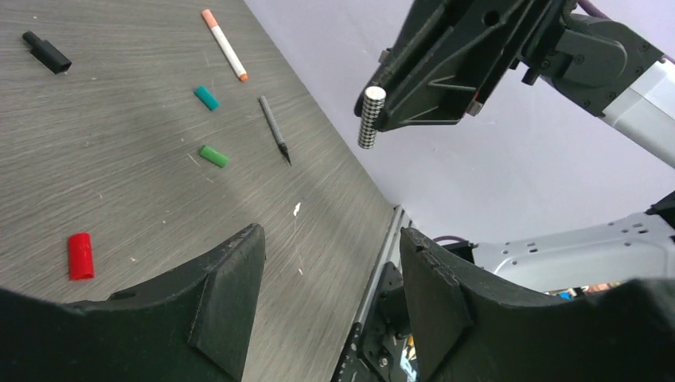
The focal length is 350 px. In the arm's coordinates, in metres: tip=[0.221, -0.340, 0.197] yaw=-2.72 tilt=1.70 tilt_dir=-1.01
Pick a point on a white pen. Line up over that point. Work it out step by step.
White pen: at (237, 67)
Where the gripper would land: (135, 362)
Offset right in the image: about -0.049 m, ignoring height (the point only appears right of the landing spot because of the viewpoint)
Offset up in the image: about 0.399 m
Image right, in the arm's axes = (cos(yaw), sin(yaw)) = (cos(-2.72), sin(-2.72)) = (-0.912, -0.409)
Image up, in the arm's axes = (-sin(yaw), cos(yaw)) = (0.409, -0.912)
Move = offset right * image right + offset up * image up = -0.049 * (-0.912, -0.409) + 0.399 * (0.409, -0.912) = (0.208, -0.344) m
New position = tip + move = (0.221, -0.340) + (0.208, -0.344) = (0.429, -0.684) m
Length of the move = sqrt(0.208^2 + (-0.344)^2) = 0.402 m
Lined up before the move (within 0.02 m)? 0.402 >= 0.02, so no
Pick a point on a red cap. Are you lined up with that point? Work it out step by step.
Red cap: at (80, 259)
Where the gripper would land: (135, 362)
Offset right in the image: about -0.064 m
Offset up in the image: about 0.042 m
Image right, in the arm's axes = (cos(yaw), sin(yaw)) = (cos(-2.72), sin(-2.72)) = (-0.912, -0.409)
Image up, in the arm's axes = (-sin(yaw), cos(yaw)) = (0.409, -0.912)
Move = offset right * image right + offset up * image up = -0.064 * (-0.912, -0.409) + 0.042 * (0.409, -0.912) = (0.076, -0.012) m
New position = tip + move = (0.221, -0.340) + (0.076, -0.012) = (0.297, -0.352) m
Length of the move = sqrt(0.076^2 + (-0.012)^2) = 0.077 m
Lined up (within 0.02 m)? 0.077 >= 0.02, so no
